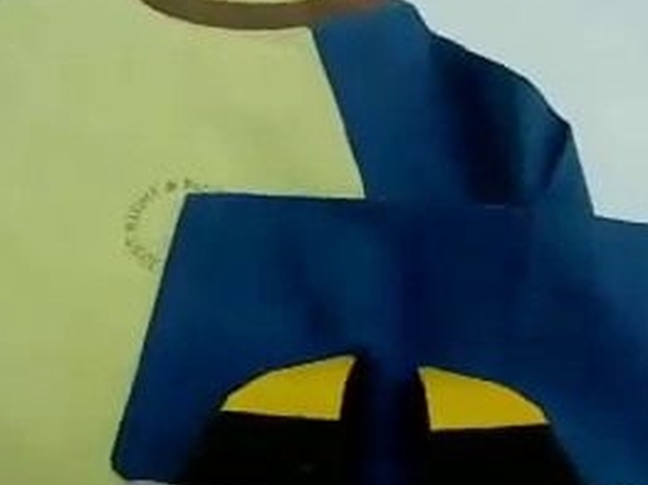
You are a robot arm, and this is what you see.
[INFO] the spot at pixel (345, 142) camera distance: 167 millimeters.
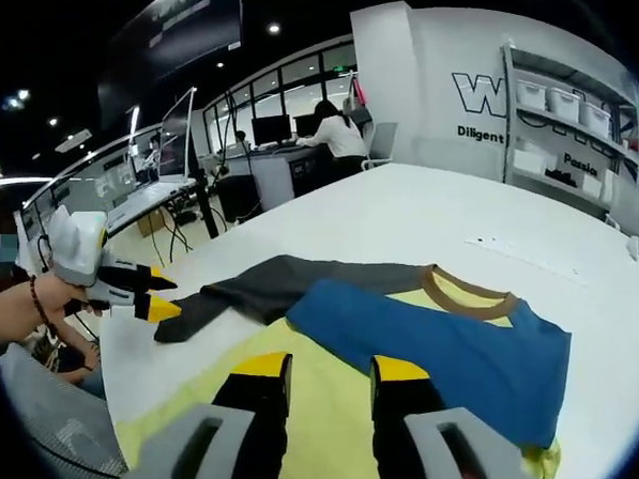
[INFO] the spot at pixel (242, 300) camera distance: 270 millimeters.
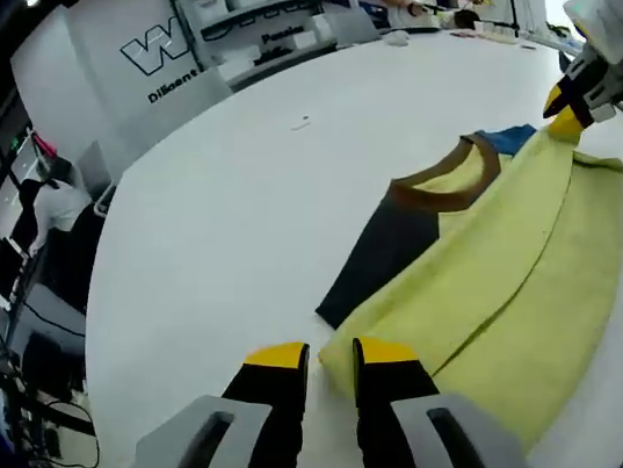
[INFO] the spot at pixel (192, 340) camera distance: 175 millimeters.
